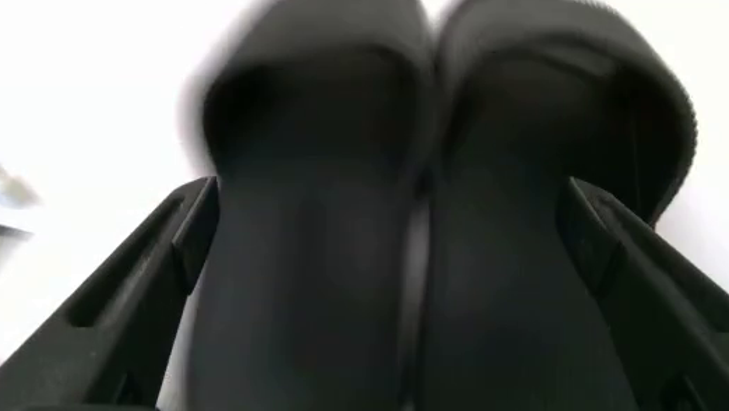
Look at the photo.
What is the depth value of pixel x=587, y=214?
Somewhere near 109 millimetres.
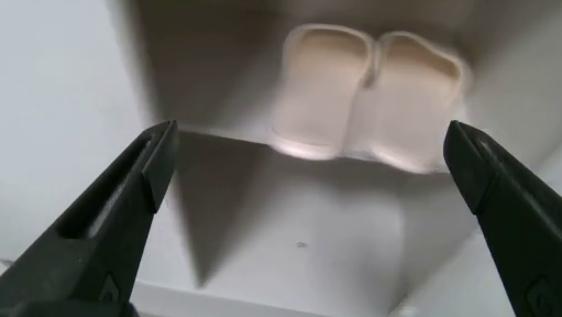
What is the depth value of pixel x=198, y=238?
Somewhere near 501 millimetres.
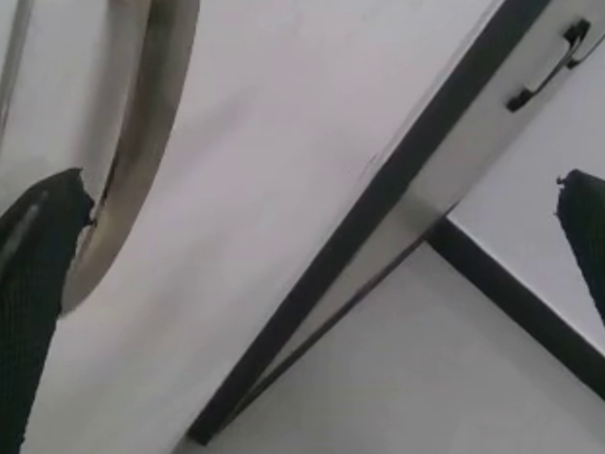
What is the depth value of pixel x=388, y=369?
Somewhere near 1183 millimetres.
